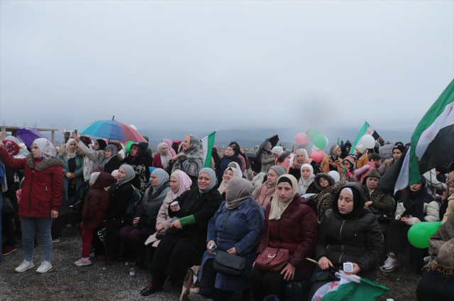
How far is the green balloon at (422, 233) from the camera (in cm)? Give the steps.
Edge pixels: (408, 230), (437, 230)
Real span: about 30.7 cm
Apparent span = 437 - 408 = 29 px
Focal length: about 340 px
Depth = focal length * real span / apparent span = 340 * 30.7 / 29 = 359.9 cm
